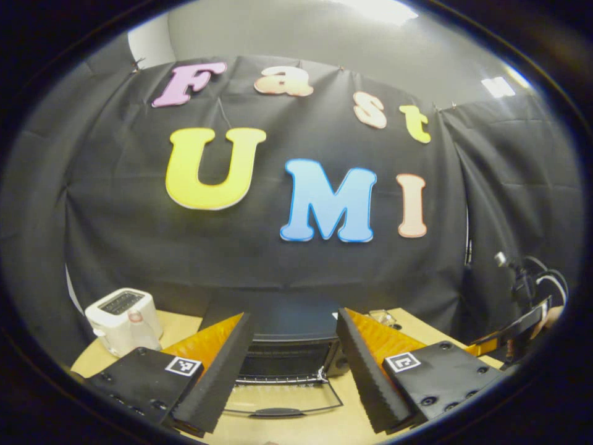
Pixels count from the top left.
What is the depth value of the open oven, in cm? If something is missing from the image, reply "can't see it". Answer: 38.4
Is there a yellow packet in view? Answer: No
